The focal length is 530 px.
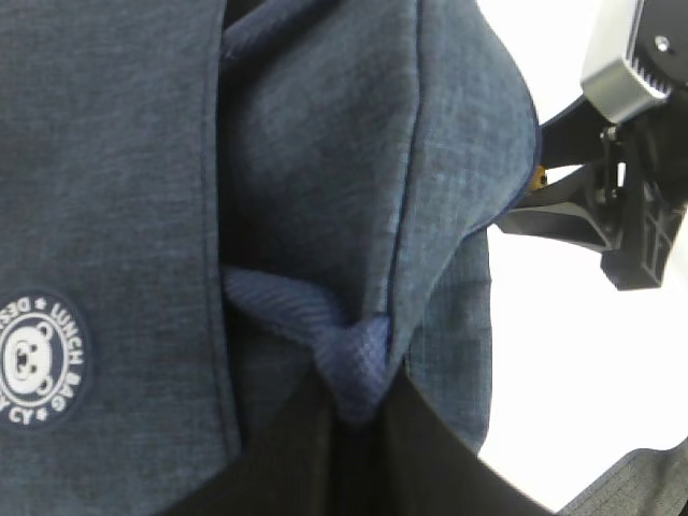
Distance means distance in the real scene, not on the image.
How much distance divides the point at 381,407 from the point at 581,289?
343 millimetres

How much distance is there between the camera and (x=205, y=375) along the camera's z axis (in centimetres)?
10.5

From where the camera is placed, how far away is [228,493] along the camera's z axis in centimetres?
6.6

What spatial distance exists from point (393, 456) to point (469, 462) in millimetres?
10

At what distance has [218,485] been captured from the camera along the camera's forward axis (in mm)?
68

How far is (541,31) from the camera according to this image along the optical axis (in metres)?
0.391

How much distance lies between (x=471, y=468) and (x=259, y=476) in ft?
0.094

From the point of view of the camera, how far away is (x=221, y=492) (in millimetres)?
66

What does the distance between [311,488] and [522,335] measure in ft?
1.067

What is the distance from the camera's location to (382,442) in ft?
0.269

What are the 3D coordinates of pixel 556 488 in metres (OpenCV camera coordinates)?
(0.146, 0.170, 0.366)

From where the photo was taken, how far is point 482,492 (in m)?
0.068

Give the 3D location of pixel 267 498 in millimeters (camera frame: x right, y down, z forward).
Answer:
(-9, 31, 64)

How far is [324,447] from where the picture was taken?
0.079m

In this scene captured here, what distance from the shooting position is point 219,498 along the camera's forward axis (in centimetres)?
6.5

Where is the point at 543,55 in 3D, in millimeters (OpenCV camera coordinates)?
(146, -136, 391)
